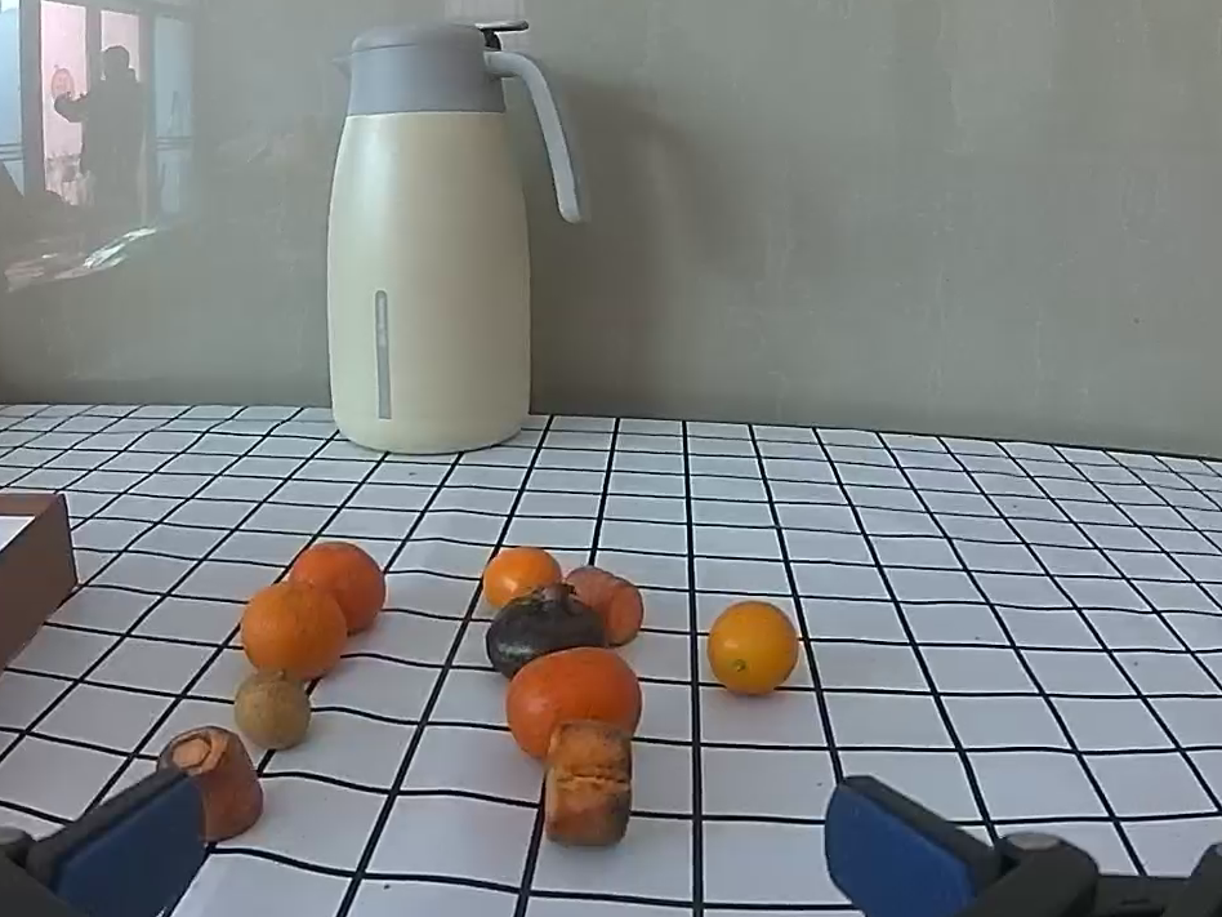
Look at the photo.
Operator: To crop the cream thermos jug out of the photo while keeping the small round orange fruit at <752, 648>, which edge should you trim from: bottom or top?
Robot: top
Operator: With y measured upward from the image's bottom edge, is the y of the small round orange fruit at <752, 648> less than the y of the cream thermos jug?
Robot: yes
Operator: Hauling the cream thermos jug over to the small round orange fruit at <752, 648>, which side of the cream thermos jug is the leading side, left or right?
Robot: right
Operator: If the picture were reflected across its vertical centre line, is the cream thermos jug then to the right or left of the small round orange fruit at <752, 648>?
Robot: right
Operator: With view-space z negative in front of the camera, would the small round orange fruit at <752, 648> or the cream thermos jug have a z of greater magnitude? Answer the cream thermos jug or the small round orange fruit at <752, 648>.
Robot: the cream thermos jug
